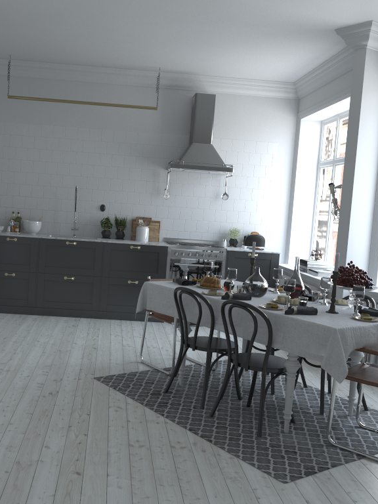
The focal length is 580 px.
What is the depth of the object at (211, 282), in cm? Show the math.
Endpoints: (200, 282), (221, 285)
Real span ≈ 18.5 cm
Span in pixels = √((221 - 200)² + (285 - 282)²) = 21 px
Depth = focal length · real span / span in pixels = 580 · 18.5 / 21 = 511.0 cm
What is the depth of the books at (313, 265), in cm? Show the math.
Endpoints: (299, 264), (329, 266)
Real span ≈ 37.9 cm
Span in pixels = √((329 - 299)² + (266 - 264)²) = 30 px
Depth = focal length · real span / span in pixels = 580 · 37.9 / 30 = 732.7 cm
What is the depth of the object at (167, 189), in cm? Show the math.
Endpoints: (168, 169), (167, 198)
Real span ≈ 40.7 cm
Span in pixels = √((168 - 167)² + (198 - 169)²) = 29 px
Depth = focal length · real span / span in pixels = 580 · 40.7 / 29 = 814.0 cm
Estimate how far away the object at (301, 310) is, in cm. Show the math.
Endpoints: (285, 310), (317, 310)
Real span ≈ 22.4 cm
Span in pixels = 317 - 285 = 32 px
Depth = focal length · real span / span in pixels = 580 · 22.4 / 32 = 406.0 cm
